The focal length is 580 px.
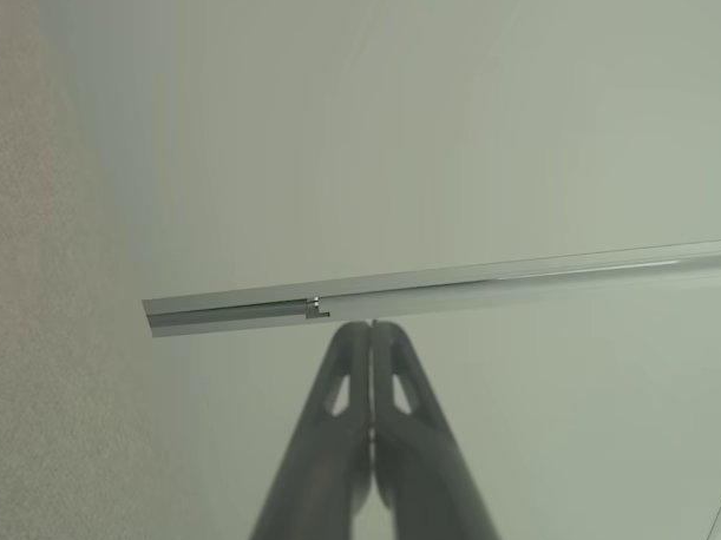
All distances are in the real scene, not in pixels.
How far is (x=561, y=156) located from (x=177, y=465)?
381 millimetres

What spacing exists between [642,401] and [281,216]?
0.378 meters

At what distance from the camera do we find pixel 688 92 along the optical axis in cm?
38.9

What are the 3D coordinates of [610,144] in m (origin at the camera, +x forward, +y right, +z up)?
(0.406, 0.178, 0.089)

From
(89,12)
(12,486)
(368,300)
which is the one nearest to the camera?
(12,486)

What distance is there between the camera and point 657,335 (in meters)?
0.498

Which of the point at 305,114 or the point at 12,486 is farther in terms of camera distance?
the point at 305,114

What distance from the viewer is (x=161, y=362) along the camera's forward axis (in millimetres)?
462

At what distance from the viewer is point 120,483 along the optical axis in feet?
1.163

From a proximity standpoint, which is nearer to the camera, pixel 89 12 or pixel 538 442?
pixel 89 12

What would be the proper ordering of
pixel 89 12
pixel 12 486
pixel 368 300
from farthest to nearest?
pixel 368 300 > pixel 89 12 > pixel 12 486

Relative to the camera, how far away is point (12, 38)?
27.9 centimetres

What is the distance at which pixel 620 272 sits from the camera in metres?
0.460

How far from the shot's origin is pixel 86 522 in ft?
0.988

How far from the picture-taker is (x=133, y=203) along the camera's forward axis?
1.347ft

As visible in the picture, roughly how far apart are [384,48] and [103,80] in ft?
0.578

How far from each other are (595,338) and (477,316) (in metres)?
0.109

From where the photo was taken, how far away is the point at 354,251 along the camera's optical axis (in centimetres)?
44.0

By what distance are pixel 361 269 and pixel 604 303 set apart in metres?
0.205

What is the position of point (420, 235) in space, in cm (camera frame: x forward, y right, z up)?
(43.4, 4.6, 2.5)

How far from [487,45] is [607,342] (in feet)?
0.910

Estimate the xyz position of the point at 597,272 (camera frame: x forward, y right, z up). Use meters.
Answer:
(0.460, 0.190, -0.003)
